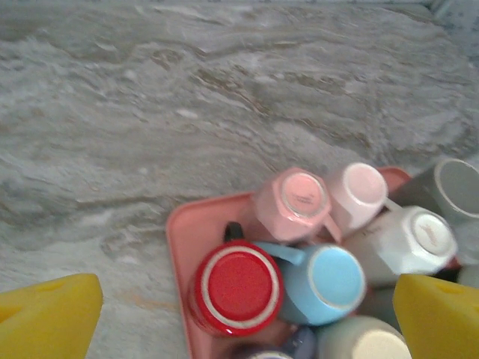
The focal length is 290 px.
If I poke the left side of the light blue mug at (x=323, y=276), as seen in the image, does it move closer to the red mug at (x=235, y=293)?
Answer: no
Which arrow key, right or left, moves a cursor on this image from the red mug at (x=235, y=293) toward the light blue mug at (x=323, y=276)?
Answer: right
